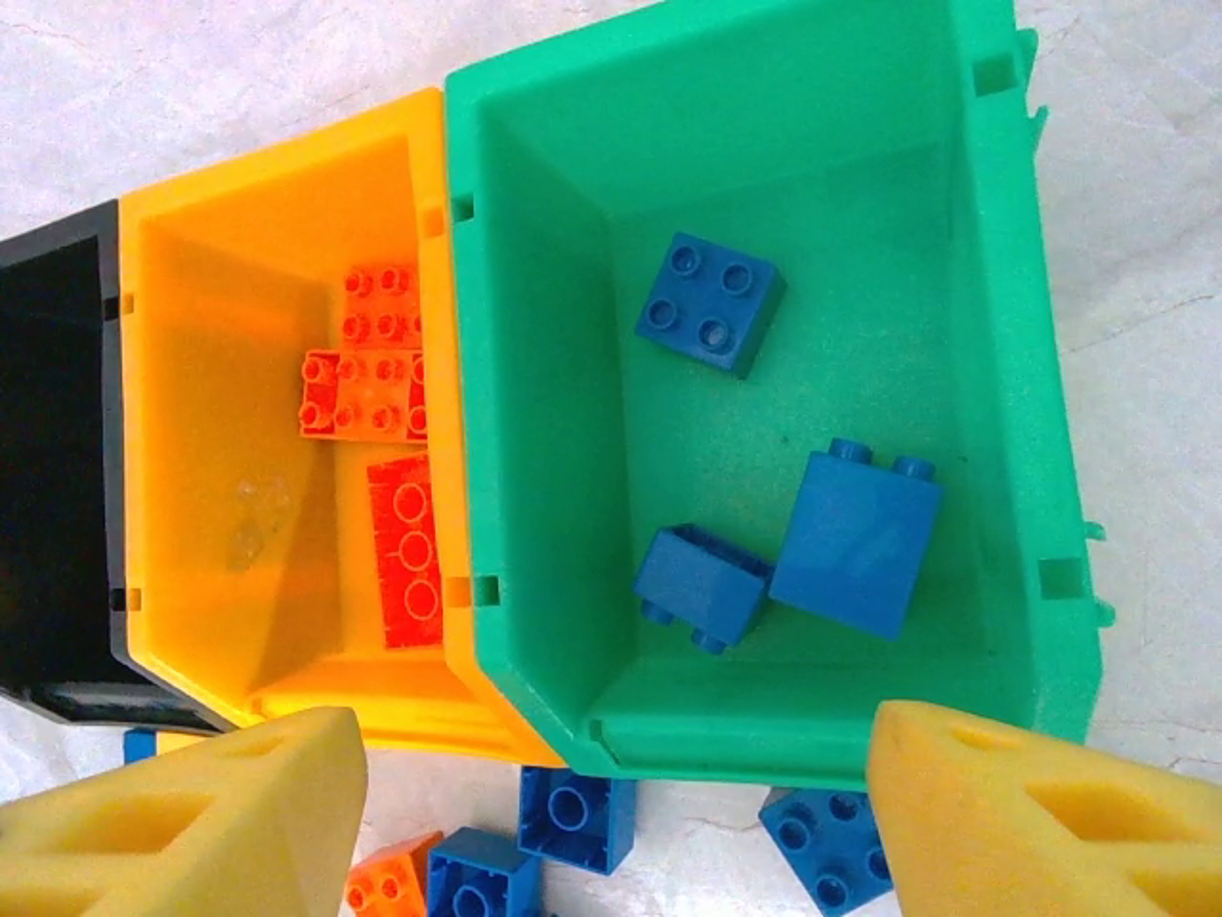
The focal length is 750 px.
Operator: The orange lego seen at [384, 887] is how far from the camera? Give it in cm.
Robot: 25.1
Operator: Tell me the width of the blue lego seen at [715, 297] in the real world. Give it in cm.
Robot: 3.4
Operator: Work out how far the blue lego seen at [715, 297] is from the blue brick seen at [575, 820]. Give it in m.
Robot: 0.160
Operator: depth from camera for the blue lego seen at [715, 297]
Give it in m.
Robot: 0.209
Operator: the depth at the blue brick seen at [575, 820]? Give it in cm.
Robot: 22.5
